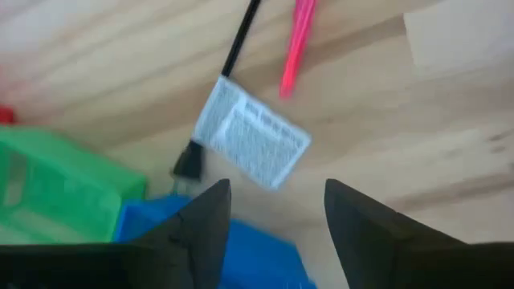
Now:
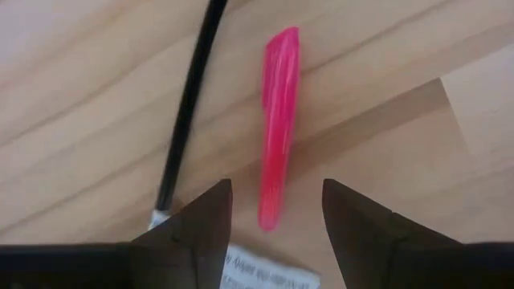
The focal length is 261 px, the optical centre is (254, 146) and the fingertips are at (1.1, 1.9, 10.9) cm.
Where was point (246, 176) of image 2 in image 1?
[276, 65]
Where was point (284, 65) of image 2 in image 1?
out of view
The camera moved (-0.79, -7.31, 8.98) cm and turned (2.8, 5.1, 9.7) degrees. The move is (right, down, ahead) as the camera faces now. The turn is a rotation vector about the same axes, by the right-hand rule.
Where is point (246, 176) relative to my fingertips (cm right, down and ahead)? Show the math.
Match in image 1: (276, 65)
Lens distortion: small
Without the rotation = (276, 65) rotated by (-2.8, -5.1, -9.7) degrees = (240, 78)
Disparity in y = 78 - 176 = -98 px
Pixels from centre = 78 - 146 = -68 px
Depth = (focal length * move down - pixels from centre * move ahead) / disparity = (261 * (-7.31) - (-68) * 8.98) / (-98) = (-1907.91 - (-610.64)) / (-98) = -1297.27 / (-98) = 13.2 cm
Right of the camera = (x - centre x) * depth / focal length = (246 - 254) * 13.2 / 261 = -0.4 cm
Down from the camera = (y - centre y) * depth / focal length = (176 - 146) * 13.2 / 261 = 1.5 cm
Offset = (right, down, depth) - fingertips = (-0.4, 1.5, 13.2) - (1.1, 1.9, 10.9) = (-1.5, -0.4, 2.3) cm
Is that point where the fingertips would close? no
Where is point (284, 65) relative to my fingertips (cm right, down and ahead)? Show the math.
Match in image 1: out of view, so can't triangulate
Depth ≈ 11.3 cm
Right of the camera = (x - centre x) * depth / focal length = (284 - 254) * 11.3 / 261 = 1.3 cm
Down from the camera = (y - centre y) * depth / focal length = (65 - 146) * 11.3 / 261 = -3.5 cm
Offset = (right, down, depth) - fingertips = (1.3, -3.5, 11.3) - (1.1, 1.9, 10.9) = (0.2, -5.4, 0.4) cm
Is that point where the fingertips would close? no
